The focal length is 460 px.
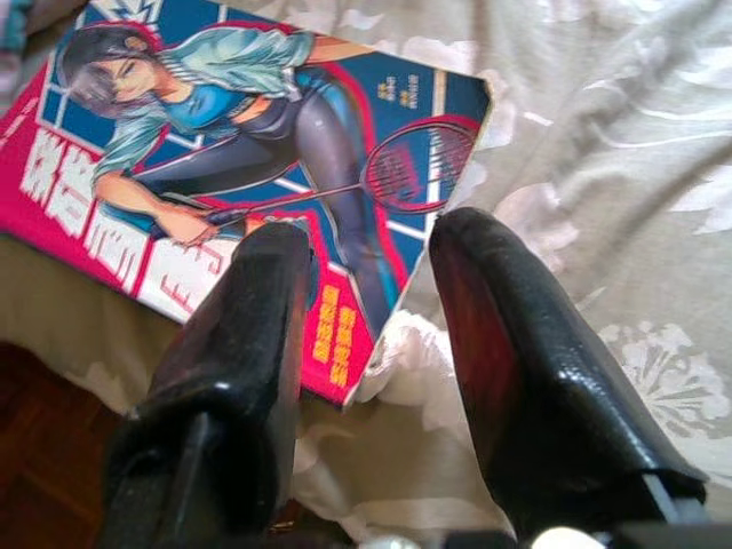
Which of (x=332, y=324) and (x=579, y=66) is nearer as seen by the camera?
(x=332, y=324)

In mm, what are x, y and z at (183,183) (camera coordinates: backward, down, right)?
(-198, -37, -78)

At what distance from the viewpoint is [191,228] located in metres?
0.191

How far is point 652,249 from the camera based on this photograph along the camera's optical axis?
18.9 cm

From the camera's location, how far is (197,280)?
0.183 meters

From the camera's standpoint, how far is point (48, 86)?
21.7 centimetres

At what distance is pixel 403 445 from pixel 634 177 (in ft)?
0.492

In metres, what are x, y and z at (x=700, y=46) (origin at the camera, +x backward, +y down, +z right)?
(-0.218, -0.106, 0.159)

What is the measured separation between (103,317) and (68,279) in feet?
0.081

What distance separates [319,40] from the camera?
21.4cm

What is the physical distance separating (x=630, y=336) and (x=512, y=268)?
13.8cm

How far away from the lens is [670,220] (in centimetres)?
19.3

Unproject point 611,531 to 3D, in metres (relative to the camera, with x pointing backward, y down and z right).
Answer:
(-0.060, 0.034, 0.032)

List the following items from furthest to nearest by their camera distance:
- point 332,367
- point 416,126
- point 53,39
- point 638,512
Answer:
1. point 53,39
2. point 416,126
3. point 332,367
4. point 638,512

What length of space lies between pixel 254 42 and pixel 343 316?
0.460ft

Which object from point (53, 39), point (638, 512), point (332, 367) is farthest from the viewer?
point (53, 39)

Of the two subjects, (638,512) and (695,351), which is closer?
(638,512)

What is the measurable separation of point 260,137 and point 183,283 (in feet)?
0.233

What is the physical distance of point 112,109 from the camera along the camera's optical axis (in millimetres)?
212

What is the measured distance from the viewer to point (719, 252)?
0.188m

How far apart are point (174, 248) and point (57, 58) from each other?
0.120 meters

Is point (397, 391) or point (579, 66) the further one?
point (579, 66)

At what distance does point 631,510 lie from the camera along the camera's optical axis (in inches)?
2.42
